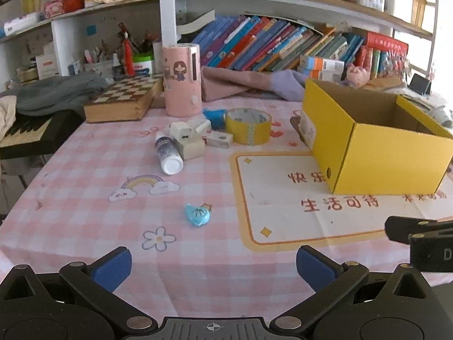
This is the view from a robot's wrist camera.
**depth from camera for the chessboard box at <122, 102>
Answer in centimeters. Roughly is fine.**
53 centimeters

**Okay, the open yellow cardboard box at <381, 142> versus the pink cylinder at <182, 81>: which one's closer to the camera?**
The open yellow cardboard box

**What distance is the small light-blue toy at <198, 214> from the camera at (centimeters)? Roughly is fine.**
30 centimeters

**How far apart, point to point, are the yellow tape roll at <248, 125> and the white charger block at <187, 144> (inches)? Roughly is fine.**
5 inches

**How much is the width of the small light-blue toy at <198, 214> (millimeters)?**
31 millimeters

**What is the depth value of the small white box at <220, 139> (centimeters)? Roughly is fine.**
45 centimeters

